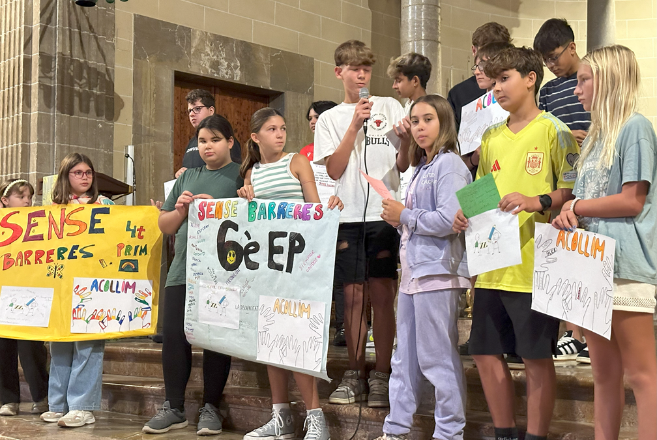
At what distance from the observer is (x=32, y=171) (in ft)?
21.1

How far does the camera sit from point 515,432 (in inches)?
112

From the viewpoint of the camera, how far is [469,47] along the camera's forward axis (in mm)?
9352

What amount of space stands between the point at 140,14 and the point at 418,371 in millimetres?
5383

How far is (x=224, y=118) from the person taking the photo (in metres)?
3.95

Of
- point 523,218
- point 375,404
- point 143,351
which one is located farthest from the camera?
point 143,351

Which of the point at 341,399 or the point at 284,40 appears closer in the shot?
the point at 341,399

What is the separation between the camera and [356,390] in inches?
141

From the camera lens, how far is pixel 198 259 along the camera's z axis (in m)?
3.78

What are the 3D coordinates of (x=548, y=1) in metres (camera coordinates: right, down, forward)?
(2.84, -2.82, 9.33)

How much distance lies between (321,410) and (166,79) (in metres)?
4.89

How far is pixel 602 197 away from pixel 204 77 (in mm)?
5844

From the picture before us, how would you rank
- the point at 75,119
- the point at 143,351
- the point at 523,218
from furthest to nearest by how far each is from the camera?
the point at 75,119
the point at 143,351
the point at 523,218

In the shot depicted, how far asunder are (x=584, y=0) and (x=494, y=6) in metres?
1.14

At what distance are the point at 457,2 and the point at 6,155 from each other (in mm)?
5739

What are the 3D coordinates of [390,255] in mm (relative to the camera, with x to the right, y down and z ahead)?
(303, 176, 3553)

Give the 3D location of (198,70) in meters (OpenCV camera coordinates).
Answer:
(-1.37, -1.57, 7.59)

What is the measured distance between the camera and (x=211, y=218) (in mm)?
3750

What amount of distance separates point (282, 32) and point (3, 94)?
311 centimetres

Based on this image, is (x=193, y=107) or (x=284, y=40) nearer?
(x=193, y=107)

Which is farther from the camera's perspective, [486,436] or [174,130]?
[174,130]

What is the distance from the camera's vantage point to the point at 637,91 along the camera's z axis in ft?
8.39

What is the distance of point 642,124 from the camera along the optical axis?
2496mm
